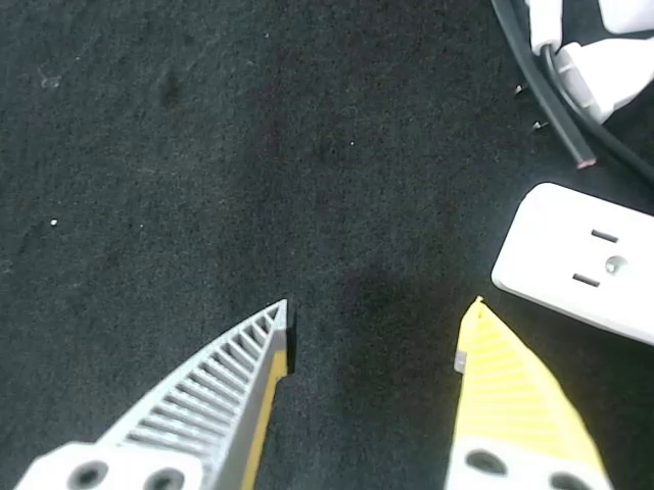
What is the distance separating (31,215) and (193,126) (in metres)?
0.066

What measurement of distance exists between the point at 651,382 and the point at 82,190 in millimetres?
183

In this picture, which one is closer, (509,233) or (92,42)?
(509,233)

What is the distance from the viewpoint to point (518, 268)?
11.8 cm

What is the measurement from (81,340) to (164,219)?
0.048 meters

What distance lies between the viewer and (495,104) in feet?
0.453

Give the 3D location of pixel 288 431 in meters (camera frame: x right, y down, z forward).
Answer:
(-0.012, 0.055, 0.138)

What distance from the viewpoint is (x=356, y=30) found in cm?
14.9

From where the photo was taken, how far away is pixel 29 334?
0.157 meters

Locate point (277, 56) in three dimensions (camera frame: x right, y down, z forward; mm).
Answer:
(-16, -62, 153)

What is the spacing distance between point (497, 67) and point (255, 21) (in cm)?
8.0

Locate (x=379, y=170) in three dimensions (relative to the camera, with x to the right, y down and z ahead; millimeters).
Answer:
(16, -23, 142)

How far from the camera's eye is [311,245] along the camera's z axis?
143 millimetres

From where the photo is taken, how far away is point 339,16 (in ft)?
0.494

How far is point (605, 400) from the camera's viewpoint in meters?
0.124

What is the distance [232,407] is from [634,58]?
13.4 cm

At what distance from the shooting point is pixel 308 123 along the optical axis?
0.485 ft

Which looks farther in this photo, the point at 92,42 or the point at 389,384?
the point at 92,42

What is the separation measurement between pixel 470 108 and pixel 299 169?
55 mm

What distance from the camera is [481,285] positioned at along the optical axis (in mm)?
133

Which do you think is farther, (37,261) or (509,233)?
(37,261)
